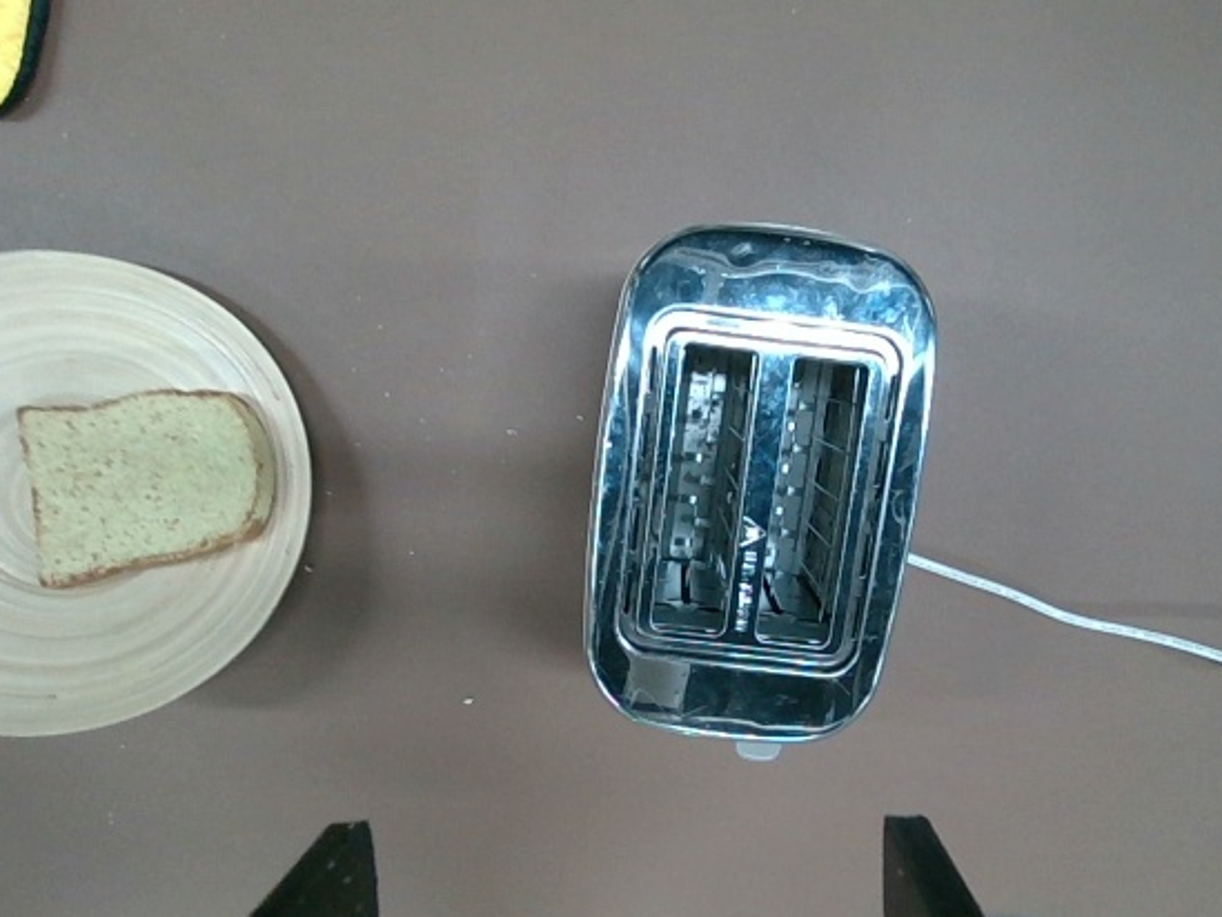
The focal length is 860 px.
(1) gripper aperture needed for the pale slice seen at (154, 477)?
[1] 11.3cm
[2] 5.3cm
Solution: 1
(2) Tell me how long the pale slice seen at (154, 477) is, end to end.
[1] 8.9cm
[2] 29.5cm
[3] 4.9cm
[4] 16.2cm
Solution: 4
